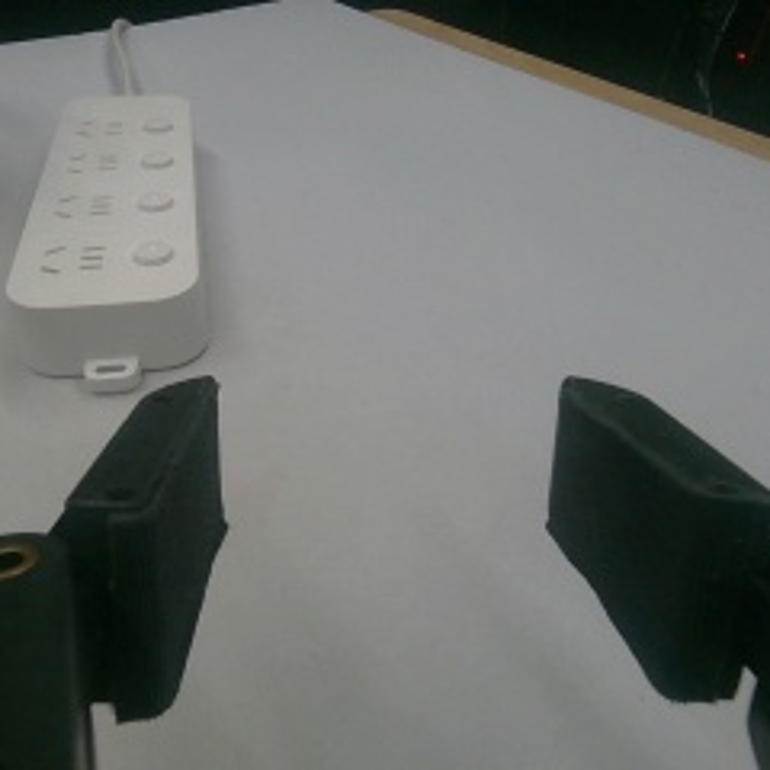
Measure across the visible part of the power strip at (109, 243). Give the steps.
Physical span ~ 6.5 cm
Edges: (17, 251), (196, 236)
Apparent span = sqrt((196 - 17)**2 + (251 - 236)**2) = 180 px
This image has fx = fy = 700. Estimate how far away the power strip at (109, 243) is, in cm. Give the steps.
Depth = focal length * physical span / apparent span = 700 * 6.5 / 180 = 25.3 cm
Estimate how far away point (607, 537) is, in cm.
8.7
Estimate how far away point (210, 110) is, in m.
0.438
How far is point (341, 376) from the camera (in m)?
0.251
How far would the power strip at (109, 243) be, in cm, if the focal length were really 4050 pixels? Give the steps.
Depth = focal length * physical span / apparent span = 4050 * 6.5 / 180 = 146.2 cm
